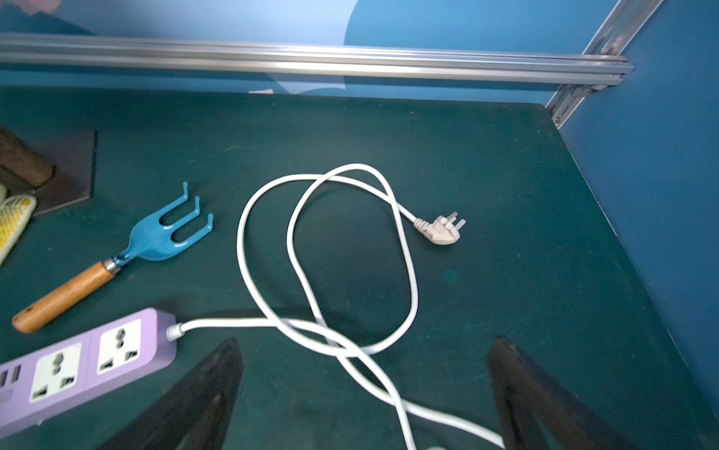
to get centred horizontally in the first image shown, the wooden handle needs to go right.
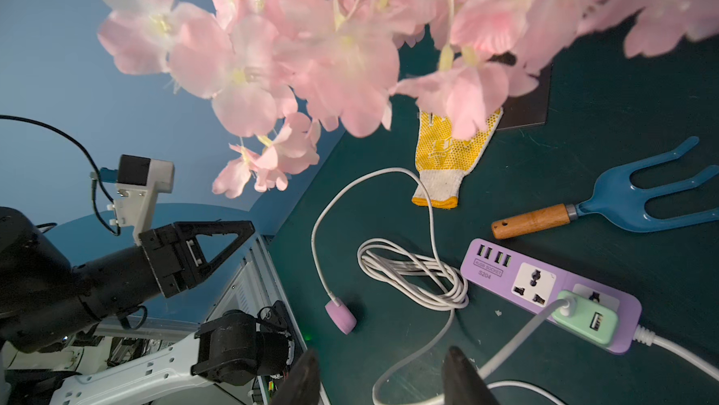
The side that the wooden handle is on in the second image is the right.
